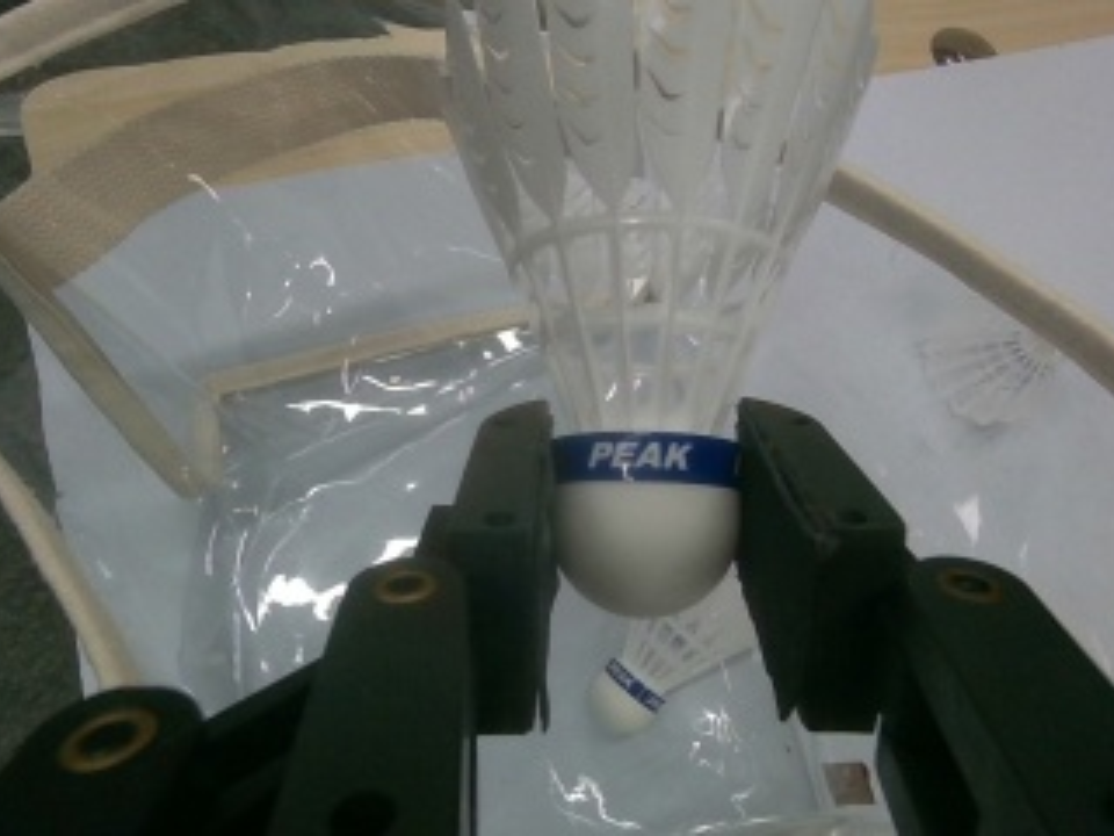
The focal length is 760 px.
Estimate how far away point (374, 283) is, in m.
0.35
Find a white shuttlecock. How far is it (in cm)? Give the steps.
Pixel: (986, 364)
Edge pixels: (978, 325), (1014, 420)
Span in pixels = √((1014 - 978)² + (420 - 325)²) = 102 px
True span ≈ 5.2 cm
Depth = focal length × true span / span in pixels = 760 × 5.2 / 102 = 38.7 cm
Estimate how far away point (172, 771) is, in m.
0.05
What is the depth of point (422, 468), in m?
0.33
